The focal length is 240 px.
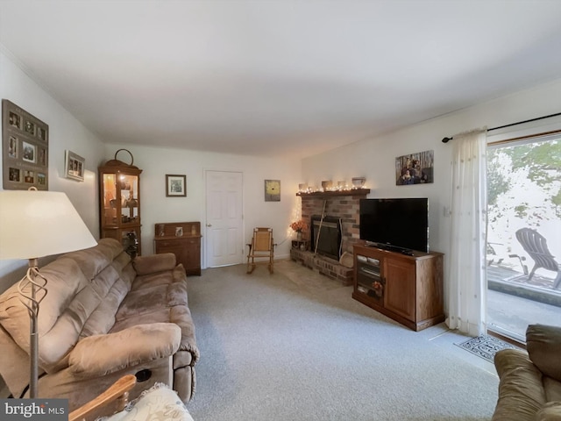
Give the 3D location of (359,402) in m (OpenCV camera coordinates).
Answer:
(0.55, 1.32, 1.67)

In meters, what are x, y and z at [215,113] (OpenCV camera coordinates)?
(-0.75, -1.11, 2.79)

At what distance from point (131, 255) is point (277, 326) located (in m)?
2.92

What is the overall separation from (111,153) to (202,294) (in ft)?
9.72

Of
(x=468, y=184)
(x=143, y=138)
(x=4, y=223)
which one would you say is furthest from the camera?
(x=143, y=138)

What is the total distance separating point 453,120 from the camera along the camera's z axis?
9.04 ft

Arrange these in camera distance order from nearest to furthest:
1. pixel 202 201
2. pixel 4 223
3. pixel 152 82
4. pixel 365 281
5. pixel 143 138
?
pixel 4 223 < pixel 152 82 < pixel 365 281 < pixel 143 138 < pixel 202 201

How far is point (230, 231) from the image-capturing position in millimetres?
5258

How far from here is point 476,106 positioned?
2.55 metres

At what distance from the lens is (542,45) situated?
1568 mm

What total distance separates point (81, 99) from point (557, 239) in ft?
16.2

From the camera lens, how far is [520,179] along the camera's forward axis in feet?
8.30

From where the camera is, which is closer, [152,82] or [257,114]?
[152,82]

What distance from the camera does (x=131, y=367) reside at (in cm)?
142

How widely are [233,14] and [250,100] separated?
1.13 metres

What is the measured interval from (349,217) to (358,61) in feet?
9.47

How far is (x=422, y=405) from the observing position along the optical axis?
5.41 ft

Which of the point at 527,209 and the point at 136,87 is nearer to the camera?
the point at 136,87

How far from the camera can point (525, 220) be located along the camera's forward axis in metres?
2.67

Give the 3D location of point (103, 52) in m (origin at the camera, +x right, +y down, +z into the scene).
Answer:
(-1.19, -1.07, 1.64)

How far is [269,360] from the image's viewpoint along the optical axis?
2.12 meters

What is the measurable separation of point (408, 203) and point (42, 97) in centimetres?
376

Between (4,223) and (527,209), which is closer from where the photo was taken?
(4,223)
